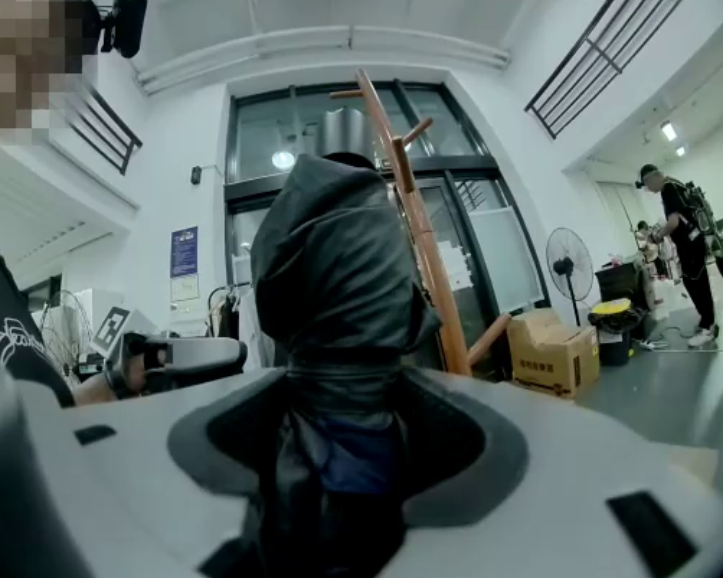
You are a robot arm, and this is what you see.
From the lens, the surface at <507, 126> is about 2.30 meters away.
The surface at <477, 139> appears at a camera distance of 2.58 meters.
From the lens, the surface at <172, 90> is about 1.74 meters away.
